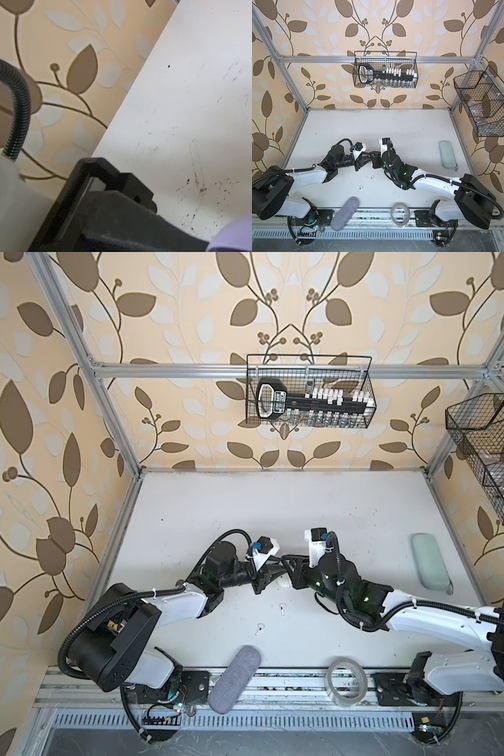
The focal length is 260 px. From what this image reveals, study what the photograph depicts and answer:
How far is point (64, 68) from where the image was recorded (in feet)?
2.206

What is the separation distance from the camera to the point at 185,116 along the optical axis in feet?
1.432

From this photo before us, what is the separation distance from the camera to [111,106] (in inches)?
28.63

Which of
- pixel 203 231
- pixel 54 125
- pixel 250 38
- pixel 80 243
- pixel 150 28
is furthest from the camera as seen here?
pixel 150 28

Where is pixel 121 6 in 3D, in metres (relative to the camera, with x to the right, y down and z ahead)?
(-0.006, -0.281, 0.709)

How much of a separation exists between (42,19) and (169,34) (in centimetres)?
25.9

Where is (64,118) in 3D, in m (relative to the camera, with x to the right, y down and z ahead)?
(-0.123, -0.017, 0.684)

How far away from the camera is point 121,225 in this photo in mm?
124

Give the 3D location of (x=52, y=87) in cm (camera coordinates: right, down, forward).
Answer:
(-14.2, -7.7, 66.7)

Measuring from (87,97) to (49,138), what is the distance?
116mm

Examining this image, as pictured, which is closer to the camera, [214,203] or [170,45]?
[214,203]

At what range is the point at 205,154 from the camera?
357mm

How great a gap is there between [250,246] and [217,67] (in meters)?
0.387

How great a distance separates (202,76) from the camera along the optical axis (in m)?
0.451

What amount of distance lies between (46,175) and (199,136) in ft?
1.328

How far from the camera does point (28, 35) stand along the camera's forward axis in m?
0.638

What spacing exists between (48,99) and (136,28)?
266mm

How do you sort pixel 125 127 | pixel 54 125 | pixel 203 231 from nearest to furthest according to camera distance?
pixel 203 231 → pixel 125 127 → pixel 54 125

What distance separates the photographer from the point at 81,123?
27.59 inches

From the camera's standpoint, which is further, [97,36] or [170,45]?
[97,36]

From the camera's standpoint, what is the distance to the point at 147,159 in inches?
18.24

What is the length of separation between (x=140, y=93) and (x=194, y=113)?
20.3cm

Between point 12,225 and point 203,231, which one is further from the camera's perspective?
point 203,231
